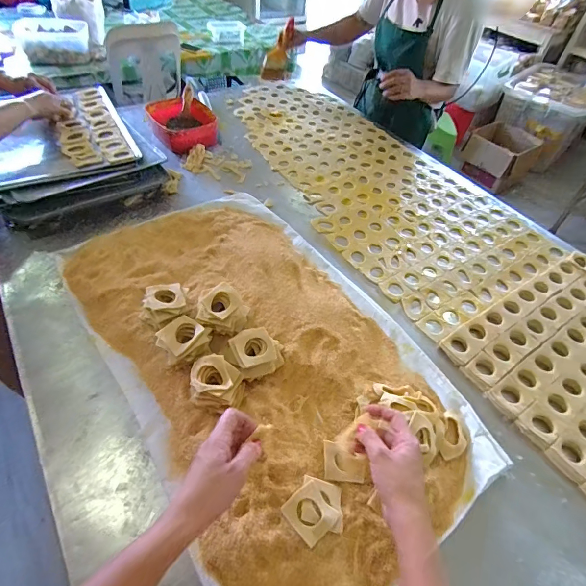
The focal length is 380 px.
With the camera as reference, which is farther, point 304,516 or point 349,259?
point 349,259

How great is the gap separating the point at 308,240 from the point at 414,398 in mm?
435

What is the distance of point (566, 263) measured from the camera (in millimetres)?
897

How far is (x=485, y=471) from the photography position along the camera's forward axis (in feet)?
1.747

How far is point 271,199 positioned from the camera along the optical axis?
3.185ft

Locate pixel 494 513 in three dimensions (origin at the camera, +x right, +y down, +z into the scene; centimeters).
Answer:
(28.3, 30.9, 53.0)

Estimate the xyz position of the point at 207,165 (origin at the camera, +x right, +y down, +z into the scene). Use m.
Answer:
(-0.240, -0.357, 1.061)

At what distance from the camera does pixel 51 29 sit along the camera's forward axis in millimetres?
2128

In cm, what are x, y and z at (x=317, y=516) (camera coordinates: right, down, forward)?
(3.0, 27.9, 47.3)

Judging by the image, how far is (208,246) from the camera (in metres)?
0.824

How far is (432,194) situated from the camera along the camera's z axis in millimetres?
1058

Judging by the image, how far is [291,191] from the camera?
3.321 feet

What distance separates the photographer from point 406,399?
0.587 metres

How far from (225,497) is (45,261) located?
641 millimetres

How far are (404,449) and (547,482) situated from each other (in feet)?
0.989

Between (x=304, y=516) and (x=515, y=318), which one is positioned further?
(x=515, y=318)

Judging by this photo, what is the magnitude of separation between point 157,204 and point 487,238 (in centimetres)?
82.5

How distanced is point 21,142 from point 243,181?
21.46 inches

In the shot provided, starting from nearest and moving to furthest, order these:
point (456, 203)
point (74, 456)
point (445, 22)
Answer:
1. point (74, 456)
2. point (456, 203)
3. point (445, 22)

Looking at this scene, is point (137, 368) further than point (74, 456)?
Yes

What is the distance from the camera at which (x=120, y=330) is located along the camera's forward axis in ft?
2.150

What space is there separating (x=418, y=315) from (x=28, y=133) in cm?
102.9

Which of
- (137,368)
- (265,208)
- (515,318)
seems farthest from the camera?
(265,208)
